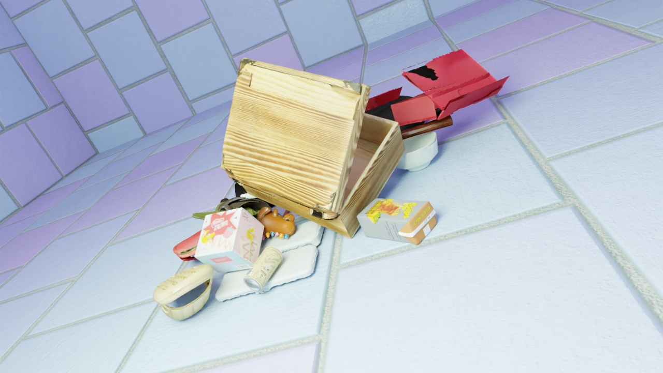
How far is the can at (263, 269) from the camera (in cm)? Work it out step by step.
Edges: (277, 249), (249, 288)
Physical size ≈ 8.6 cm
Size in pixels = √((277 − 249)² + (288 − 249)²) = 48 px
Focal length ≈ 480 px
Depth = focal length × physical size / size in pixels = 480 × 8.6 / 48 = 86.0 cm
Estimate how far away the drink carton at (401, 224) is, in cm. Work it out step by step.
Edges: (356, 216), (437, 222)
Physical size ≈ 14.4 cm
Size in pixels = √((437 − 356)² + (222 − 216)²) = 81 px
Depth = focal length × physical size / size in pixels = 480 × 14.4 / 81 = 85.3 cm
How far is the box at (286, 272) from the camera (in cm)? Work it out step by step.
Edges: (215, 295), (320, 241)
Physical size ≈ 23.3 cm
Size in pixels = √((320 − 215)² + (295 − 241)²) = 118 px
Depth = focal length × physical size / size in pixels = 480 × 23.3 / 118 = 94.8 cm
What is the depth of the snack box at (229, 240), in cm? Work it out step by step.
Edges: (198, 241), (262, 241)
Physical size ≈ 12.3 cm
Size in pixels = 262 − 198 = 64 px
Depth = focal length × physical size / size in pixels = 480 × 12.3 / 64 = 92.2 cm
